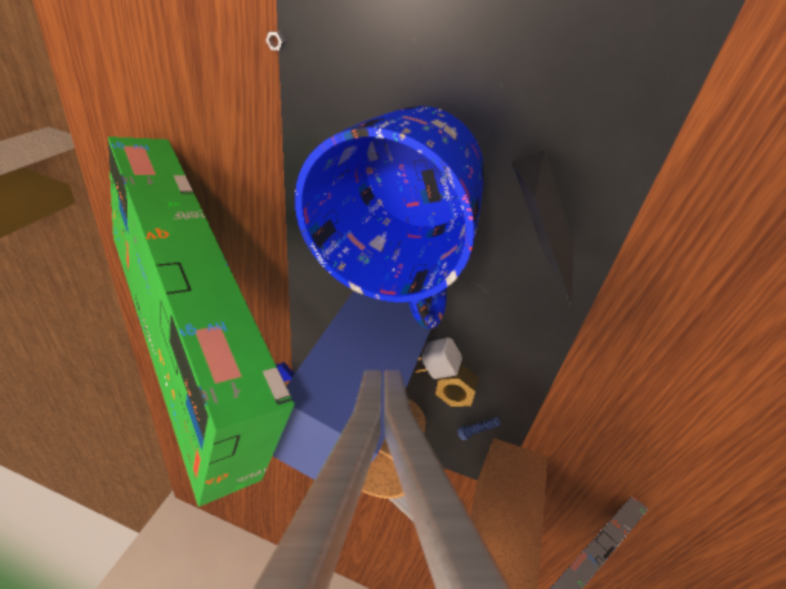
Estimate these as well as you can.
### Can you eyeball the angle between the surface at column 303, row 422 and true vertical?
89°

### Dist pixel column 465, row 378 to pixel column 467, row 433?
7.4 centimeters

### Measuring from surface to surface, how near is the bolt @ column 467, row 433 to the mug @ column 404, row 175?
14.7 centimeters

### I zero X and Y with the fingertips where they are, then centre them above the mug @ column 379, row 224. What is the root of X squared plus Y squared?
4.4 centimeters

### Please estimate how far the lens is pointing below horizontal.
50°

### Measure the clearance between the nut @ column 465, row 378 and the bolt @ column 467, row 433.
3.1 centimeters

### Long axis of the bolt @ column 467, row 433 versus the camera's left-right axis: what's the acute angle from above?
45°

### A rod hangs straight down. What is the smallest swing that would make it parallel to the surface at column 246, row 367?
0°

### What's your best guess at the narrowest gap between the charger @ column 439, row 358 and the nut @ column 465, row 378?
0.6 centimeters

